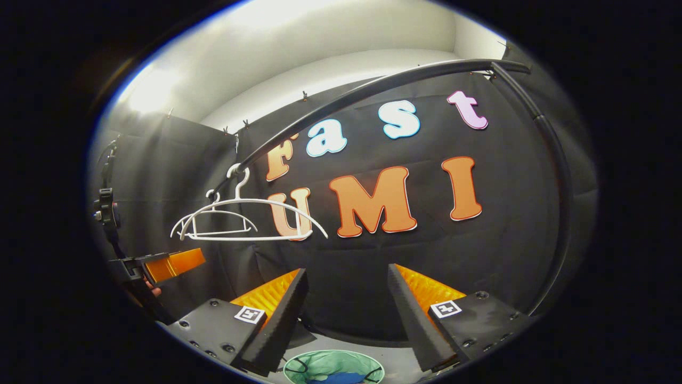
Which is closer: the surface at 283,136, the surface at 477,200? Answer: That would be the surface at 283,136.
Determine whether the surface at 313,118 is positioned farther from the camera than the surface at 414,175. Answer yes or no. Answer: no
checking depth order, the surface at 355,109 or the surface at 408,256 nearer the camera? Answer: That's the surface at 408,256.
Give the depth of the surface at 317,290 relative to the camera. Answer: The surface at 317,290 sits about 33.1 inches away.
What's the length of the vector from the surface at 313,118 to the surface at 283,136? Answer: It's about 2.9 inches.
